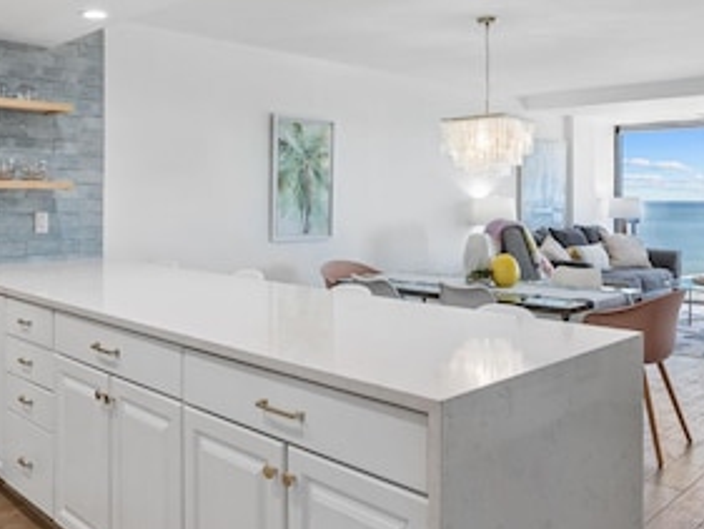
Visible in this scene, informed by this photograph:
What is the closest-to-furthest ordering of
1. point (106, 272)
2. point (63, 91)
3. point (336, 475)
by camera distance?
point (336, 475), point (106, 272), point (63, 91)

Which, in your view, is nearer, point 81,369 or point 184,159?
point 81,369

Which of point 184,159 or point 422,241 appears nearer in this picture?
point 184,159

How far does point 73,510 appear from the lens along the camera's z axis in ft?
8.15

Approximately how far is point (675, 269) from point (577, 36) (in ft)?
14.2

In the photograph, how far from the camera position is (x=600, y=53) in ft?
18.0

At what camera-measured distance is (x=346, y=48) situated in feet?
17.0

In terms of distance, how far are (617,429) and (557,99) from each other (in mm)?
6342

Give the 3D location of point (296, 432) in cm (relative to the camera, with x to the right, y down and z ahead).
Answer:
(-13, 36, 164)

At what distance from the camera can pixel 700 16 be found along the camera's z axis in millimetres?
4425

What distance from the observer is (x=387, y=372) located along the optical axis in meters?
1.55

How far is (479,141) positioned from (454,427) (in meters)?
4.02

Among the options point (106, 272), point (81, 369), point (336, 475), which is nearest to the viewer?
point (336, 475)

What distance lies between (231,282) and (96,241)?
58.7 inches

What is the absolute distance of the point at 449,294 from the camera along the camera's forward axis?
14.0 ft

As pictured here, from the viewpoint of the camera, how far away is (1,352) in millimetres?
2959

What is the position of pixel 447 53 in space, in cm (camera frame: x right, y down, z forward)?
(69, -157, 541)

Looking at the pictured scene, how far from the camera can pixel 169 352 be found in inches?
78.8

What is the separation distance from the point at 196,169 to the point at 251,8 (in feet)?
3.66

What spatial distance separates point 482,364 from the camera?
164cm

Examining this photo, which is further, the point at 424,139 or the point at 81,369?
the point at 424,139

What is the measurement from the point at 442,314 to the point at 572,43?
139 inches

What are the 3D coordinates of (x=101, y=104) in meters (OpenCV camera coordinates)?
(-1.46, -0.94, 4.13)
